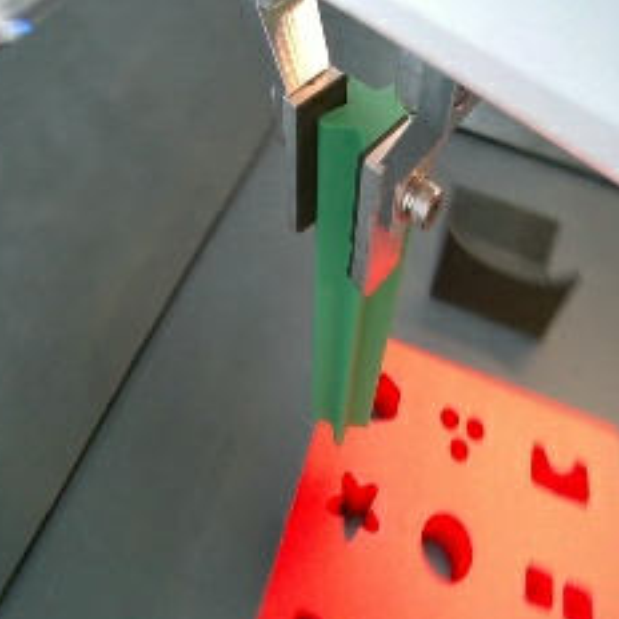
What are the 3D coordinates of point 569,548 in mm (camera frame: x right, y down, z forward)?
(179, 124, 281)

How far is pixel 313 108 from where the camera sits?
0.13m

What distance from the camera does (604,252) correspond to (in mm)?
477

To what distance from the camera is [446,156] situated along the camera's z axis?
551 millimetres

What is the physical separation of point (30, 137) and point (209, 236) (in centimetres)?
18.1

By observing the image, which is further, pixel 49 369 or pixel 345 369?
pixel 49 369

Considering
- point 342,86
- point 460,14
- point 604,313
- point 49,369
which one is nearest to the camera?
point 460,14

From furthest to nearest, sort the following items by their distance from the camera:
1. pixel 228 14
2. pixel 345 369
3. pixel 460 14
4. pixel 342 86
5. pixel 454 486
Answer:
pixel 228 14 → pixel 454 486 → pixel 345 369 → pixel 342 86 → pixel 460 14

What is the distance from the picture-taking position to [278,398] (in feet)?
1.26

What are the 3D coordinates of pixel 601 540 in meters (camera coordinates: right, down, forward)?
(0.204, 0.121, 0.283)

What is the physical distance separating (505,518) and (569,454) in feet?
0.23

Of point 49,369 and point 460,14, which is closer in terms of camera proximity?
point 460,14

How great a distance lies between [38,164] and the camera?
0.34m

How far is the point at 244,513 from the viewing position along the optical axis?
0.34m

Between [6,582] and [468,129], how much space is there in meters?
0.61

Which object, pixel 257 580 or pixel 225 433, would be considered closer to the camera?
pixel 257 580

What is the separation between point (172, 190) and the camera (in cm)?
44.0

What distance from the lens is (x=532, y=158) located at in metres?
0.55

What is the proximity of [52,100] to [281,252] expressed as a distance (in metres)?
0.23

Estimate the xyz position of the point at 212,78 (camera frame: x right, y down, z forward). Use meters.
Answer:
(-0.114, -0.202, 0.491)

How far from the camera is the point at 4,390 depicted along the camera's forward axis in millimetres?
308

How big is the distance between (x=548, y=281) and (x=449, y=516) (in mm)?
192

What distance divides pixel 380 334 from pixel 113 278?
28.7 centimetres
